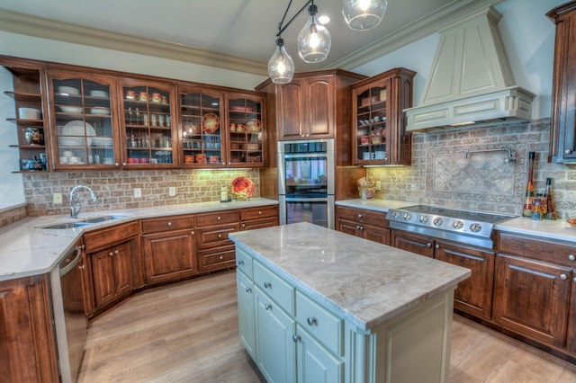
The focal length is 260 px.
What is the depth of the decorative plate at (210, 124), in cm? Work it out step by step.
Edge pixels: (210, 112), (210, 134)
Actual size ≈ 30.4 cm
Size in the image = 134 − 112 = 22 px
Distance from the camera = focal length × actual size / size in the image = 260 × 30.4 / 22 = 359.3 cm
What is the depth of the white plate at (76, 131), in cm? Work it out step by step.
Edge pixels: (61, 133), (96, 133)
Actual size ≈ 38.5 cm
Size in the image = 96 − 61 = 35 px
Distance from the camera = focal length × actual size / size in the image = 260 × 38.5 / 35 = 286.0 cm
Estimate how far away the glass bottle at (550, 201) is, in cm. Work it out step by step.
Edge pixels: (547, 177), (551, 219)
Actual size ≈ 36.1 cm
Size in the image = √((551 − 547)² + (219 − 177)²) = 42 px
Distance from the camera = focal length × actual size / size in the image = 260 × 36.1 / 42 = 223.5 cm
